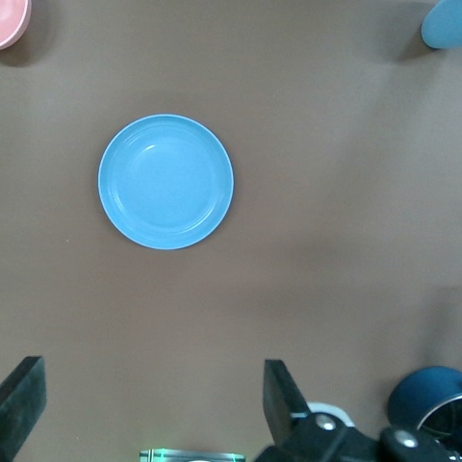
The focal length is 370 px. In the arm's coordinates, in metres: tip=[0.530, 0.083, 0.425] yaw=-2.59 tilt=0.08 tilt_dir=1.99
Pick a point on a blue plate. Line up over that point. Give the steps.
Blue plate: pixel (166, 181)
Where the gripper would land: (175, 217)
Offset right in the image ≈ -0.012 m
Offset up in the image ≈ 0.055 m
Image right, in the arm's axes = (cos(yaw), sin(yaw)) = (cos(-2.59), sin(-2.59)) = (-0.852, -0.524)
Image up, in the arm's axes = (-sin(yaw), cos(yaw)) = (0.524, -0.852)
Move = offset right · image right + offset up · image up = -0.012 · (-0.852, -0.524) + 0.055 · (0.524, -0.852) = (0.039, -0.041) m
New position = tip + move = (0.530, 0.083) + (0.039, -0.041) = (0.569, 0.042) m
Length of the move = √(0.039² + (-0.041)²) = 0.057 m
Lined up already (within 0.02 m)? 0.057 ≥ 0.02, so no
